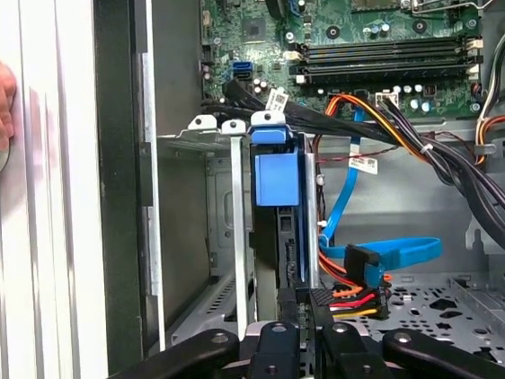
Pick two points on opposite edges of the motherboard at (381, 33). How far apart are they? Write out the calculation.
True span ~ 24.4 cm
Opposite edges: (202, 33), (480, 33)
Span in the image = 480 - 202 = 278 px
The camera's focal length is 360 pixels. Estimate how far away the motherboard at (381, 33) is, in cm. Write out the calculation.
Distance from the camera = focal length * true span / span in the image = 360 * 24.4 / 278 = 31.6 cm
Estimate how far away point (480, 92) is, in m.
0.300
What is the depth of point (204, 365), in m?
0.095
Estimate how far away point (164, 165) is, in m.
0.236
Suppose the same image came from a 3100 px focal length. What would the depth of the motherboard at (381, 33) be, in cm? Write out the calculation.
Distance from the camera = focal length * true span / span in the image = 3100 * 24.4 / 278 = 272.1 cm
